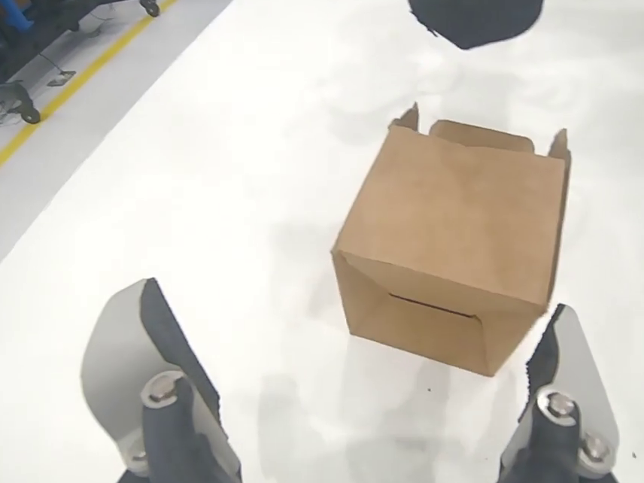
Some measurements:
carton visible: Y
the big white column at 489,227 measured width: not found
